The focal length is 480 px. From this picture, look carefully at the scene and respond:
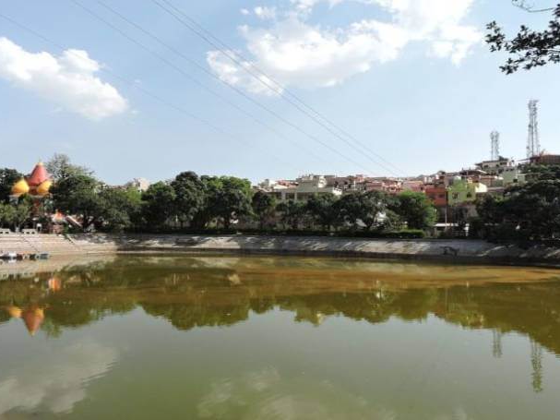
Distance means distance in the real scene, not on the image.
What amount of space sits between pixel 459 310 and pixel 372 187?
1977 inches

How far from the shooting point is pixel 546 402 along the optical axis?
8.63 meters

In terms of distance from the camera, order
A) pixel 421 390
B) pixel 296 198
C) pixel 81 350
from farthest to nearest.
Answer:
1. pixel 296 198
2. pixel 81 350
3. pixel 421 390

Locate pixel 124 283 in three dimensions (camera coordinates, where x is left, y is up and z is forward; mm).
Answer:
(7719, -3654, 23601)

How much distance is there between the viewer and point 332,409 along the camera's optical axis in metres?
7.96

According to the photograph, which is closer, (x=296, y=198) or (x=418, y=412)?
(x=418, y=412)

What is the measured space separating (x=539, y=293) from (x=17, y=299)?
22.2m

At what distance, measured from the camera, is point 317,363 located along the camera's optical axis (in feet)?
34.8

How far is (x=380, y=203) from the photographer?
4876 cm

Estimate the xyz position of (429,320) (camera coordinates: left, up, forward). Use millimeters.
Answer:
(-4826, -3583, 15802)

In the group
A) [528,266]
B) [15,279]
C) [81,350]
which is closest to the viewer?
[81,350]

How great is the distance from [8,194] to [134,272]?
3365cm

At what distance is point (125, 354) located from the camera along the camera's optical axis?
10868 mm

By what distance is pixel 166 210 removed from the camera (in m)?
52.4

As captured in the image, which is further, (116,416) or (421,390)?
(421,390)

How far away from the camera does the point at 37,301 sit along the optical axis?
58.5 feet

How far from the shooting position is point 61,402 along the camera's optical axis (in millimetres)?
7838

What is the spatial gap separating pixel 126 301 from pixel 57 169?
52.9 metres

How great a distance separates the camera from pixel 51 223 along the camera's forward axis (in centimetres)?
4957

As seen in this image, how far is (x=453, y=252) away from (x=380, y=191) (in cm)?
1111

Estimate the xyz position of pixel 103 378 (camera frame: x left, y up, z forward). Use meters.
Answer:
(3.36, -3.22, 9.08)

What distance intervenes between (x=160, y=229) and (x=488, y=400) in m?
48.6

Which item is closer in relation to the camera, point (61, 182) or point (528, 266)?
point (528, 266)
